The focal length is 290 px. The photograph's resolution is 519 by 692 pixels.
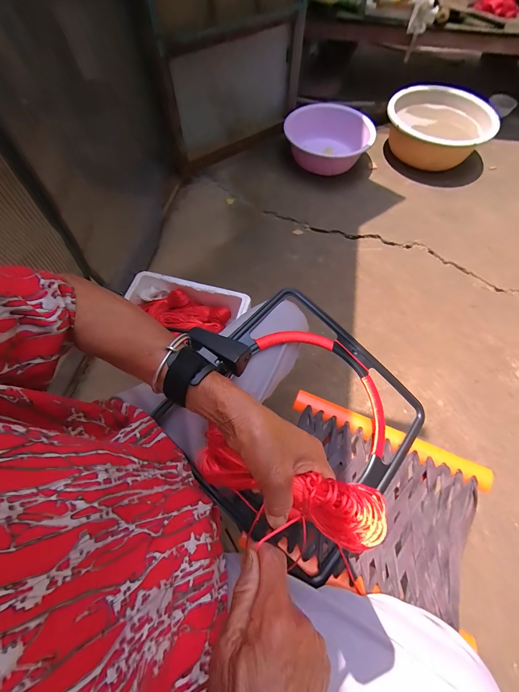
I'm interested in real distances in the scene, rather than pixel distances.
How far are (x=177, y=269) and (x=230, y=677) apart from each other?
1139 millimetres

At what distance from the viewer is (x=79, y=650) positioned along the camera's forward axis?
0.576 ft

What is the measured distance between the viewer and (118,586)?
221 mm

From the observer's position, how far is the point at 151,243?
42.31 inches

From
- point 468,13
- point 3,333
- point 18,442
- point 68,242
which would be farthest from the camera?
point 468,13

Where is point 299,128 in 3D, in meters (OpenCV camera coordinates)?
(0.172, -0.945, 1.245)

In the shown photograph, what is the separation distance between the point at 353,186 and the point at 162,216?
831mm

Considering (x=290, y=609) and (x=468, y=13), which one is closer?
(x=290, y=609)

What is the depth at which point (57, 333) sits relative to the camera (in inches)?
9.80

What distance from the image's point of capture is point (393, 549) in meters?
0.416

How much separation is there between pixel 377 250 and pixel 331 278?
22.2cm

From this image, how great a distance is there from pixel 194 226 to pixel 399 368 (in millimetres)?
956

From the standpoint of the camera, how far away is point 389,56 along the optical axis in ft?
4.271

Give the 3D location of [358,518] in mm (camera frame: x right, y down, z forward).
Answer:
(78, 137, 227)

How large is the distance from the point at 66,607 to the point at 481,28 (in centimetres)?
214.3

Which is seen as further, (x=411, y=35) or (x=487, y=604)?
(x=411, y=35)

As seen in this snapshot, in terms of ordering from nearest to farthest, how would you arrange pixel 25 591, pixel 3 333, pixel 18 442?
pixel 25 591 → pixel 18 442 → pixel 3 333

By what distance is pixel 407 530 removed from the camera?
42.8 cm

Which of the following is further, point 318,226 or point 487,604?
point 318,226

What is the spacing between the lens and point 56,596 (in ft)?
0.580

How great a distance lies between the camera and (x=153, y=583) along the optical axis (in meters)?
0.249

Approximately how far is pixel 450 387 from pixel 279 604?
83.1cm

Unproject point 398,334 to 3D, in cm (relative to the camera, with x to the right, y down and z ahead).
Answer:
(44.6, -3.8, 91.7)
